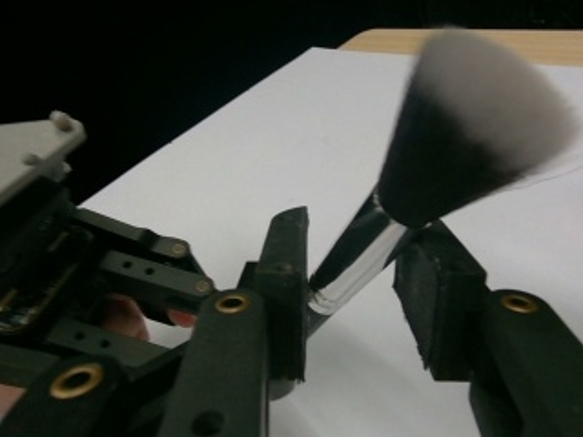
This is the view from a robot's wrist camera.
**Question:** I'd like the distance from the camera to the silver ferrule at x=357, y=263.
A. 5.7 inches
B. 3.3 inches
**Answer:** B.

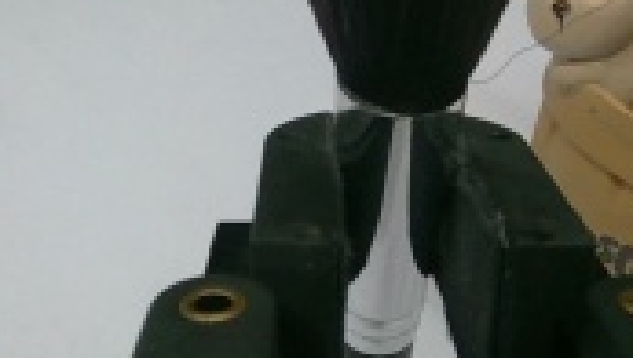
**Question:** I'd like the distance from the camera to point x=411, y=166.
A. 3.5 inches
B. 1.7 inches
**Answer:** A.

